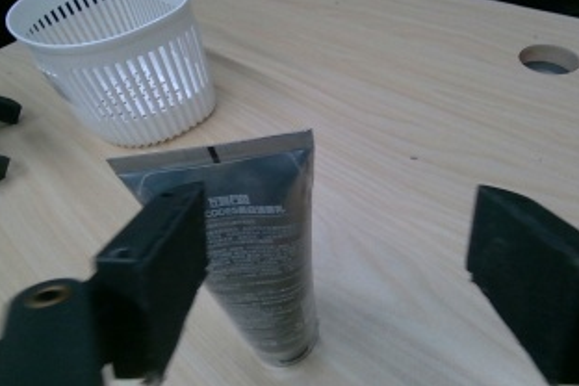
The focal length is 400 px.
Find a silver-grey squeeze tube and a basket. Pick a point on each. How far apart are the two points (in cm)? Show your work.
Silver-grey squeeze tube: at (253, 173), depth ≈ 12.2 cm
Basket: at (102, 25), depth ≈ 39.8 cm
Gap in the image plane ≈ 23.5 cm
Depth gap = 39.8 - 12.2 = 27.6 cm
Straight-line distance = √(gap in the image plane² + depth gap²) = √(23.5² + 27.6²) = 36.2 cm
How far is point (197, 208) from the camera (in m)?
0.091
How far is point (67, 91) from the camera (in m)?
0.306
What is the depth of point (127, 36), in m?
0.269
